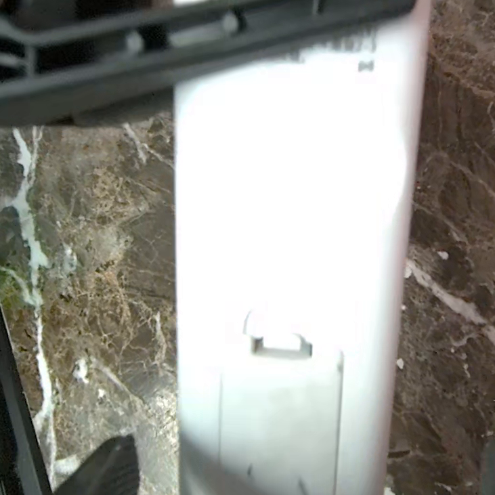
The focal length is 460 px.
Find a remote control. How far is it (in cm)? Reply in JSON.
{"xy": [294, 203], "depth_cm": 8.7}
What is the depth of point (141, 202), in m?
0.273
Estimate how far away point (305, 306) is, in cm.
8.9
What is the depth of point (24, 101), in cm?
7.2
